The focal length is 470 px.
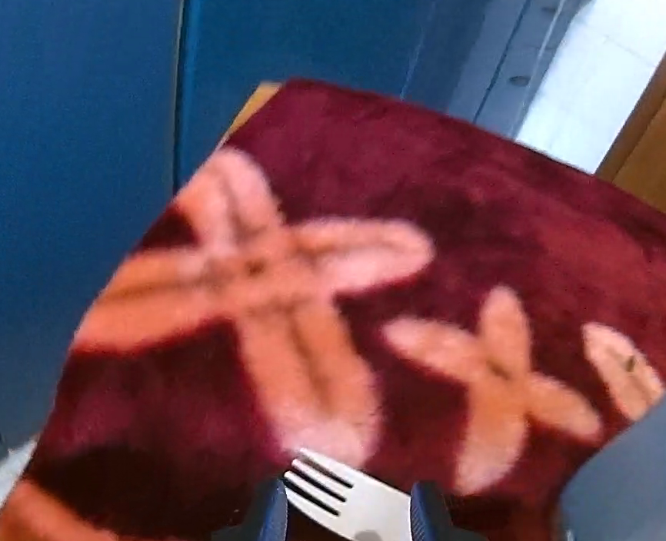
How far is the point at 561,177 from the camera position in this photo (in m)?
0.339

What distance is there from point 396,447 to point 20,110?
0.453 metres

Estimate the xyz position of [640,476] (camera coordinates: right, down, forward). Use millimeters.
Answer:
(107, 66, 128)

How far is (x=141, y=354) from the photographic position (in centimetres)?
15.8

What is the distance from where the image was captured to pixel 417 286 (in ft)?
0.698

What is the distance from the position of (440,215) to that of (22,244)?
0.463 m

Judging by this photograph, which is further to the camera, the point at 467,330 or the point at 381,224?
the point at 381,224

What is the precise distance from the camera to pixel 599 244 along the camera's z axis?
285 millimetres

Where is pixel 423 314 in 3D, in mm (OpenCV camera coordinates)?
(39, 19, 201)

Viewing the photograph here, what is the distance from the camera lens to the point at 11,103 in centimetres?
36.1

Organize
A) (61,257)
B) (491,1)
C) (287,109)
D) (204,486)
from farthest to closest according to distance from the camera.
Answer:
(491,1) → (61,257) → (287,109) → (204,486)

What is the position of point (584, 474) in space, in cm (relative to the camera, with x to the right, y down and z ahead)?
(10.3, 7.9, 16.0)

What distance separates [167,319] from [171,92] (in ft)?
1.407

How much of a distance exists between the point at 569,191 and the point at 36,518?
0.371 meters

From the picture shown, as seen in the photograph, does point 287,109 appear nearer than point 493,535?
No

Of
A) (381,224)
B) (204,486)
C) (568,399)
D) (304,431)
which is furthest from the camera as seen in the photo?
(381,224)

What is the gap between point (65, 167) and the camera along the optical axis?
45.7 centimetres

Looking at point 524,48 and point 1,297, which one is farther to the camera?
point 524,48

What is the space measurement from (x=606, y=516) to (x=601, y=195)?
282mm

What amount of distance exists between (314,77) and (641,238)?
508mm

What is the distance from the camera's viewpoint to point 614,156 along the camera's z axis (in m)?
1.237

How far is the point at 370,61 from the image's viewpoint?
0.733m

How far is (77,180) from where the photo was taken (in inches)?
18.93
